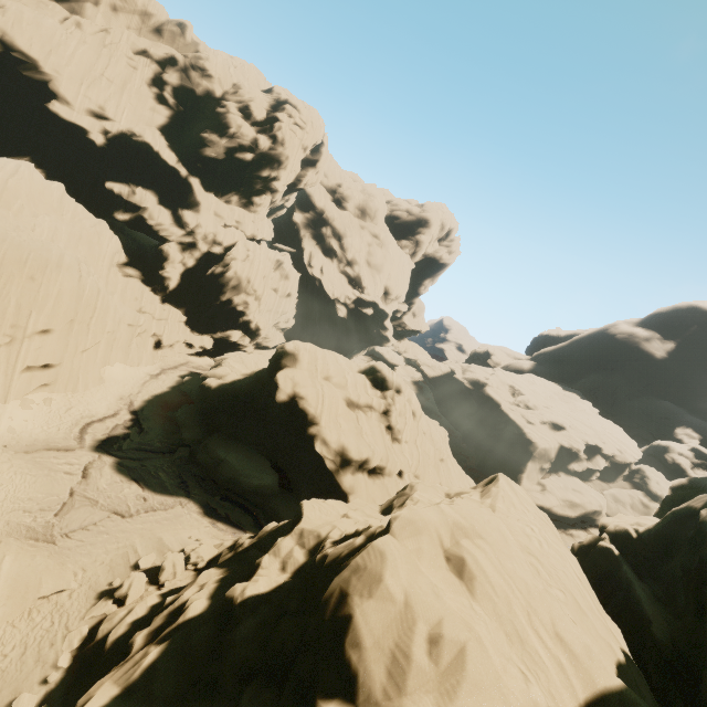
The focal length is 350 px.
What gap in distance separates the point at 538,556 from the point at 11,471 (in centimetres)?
2621

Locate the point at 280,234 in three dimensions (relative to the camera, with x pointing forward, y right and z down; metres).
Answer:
(71.81, -14.92, -24.12)

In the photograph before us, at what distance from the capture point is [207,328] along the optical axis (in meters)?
48.8

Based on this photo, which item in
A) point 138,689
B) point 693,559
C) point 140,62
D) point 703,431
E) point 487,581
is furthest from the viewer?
point 703,431

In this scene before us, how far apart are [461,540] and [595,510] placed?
45764 mm

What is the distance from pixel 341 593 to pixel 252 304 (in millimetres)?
44621

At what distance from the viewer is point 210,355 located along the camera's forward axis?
165 feet

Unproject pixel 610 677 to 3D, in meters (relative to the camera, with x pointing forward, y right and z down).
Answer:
(7.93, 5.76, 7.27)

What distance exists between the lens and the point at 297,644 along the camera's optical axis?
28.3 ft

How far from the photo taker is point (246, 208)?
4856 cm

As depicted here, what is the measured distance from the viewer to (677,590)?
16.5 metres

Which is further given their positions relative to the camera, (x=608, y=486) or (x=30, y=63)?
(x=608, y=486)

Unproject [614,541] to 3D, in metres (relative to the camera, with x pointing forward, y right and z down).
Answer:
(20.89, 15.44, 11.13)

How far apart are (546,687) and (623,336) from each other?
287 feet

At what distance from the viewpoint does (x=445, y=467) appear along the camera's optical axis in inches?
1358

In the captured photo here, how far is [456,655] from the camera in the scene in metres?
7.47

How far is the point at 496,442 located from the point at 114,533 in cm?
4625

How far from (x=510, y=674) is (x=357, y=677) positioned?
3.19 meters

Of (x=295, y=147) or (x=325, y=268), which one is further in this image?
(x=325, y=268)

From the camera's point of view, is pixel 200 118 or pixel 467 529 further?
pixel 200 118

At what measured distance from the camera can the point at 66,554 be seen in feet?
54.4

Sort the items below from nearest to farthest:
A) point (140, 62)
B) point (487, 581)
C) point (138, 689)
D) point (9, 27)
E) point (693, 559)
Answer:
point (487, 581)
point (138, 689)
point (693, 559)
point (9, 27)
point (140, 62)

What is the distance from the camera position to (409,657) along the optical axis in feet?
24.5
